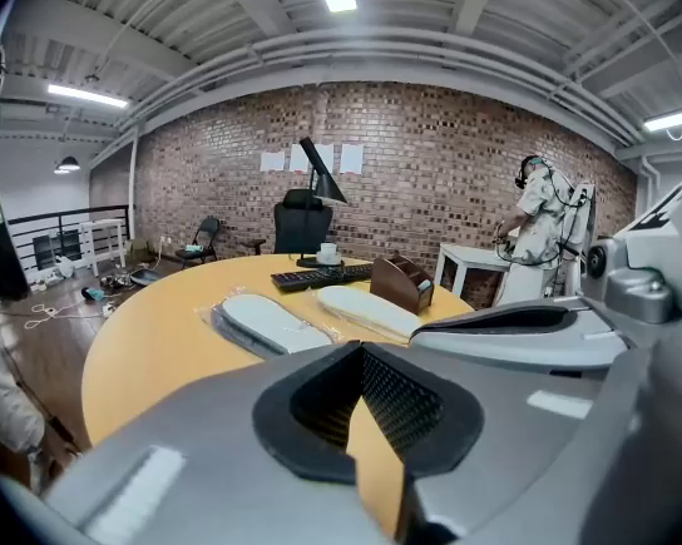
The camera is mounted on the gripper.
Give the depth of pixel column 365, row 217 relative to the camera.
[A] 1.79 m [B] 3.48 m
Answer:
[A]
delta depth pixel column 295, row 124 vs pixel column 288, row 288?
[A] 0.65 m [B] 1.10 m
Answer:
[B]
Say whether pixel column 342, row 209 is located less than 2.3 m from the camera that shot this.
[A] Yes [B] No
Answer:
[A]
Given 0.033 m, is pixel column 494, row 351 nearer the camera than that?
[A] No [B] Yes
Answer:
[A]
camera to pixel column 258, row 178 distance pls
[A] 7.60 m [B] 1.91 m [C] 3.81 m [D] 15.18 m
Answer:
[B]
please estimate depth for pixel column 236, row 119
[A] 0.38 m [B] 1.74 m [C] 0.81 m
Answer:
[B]
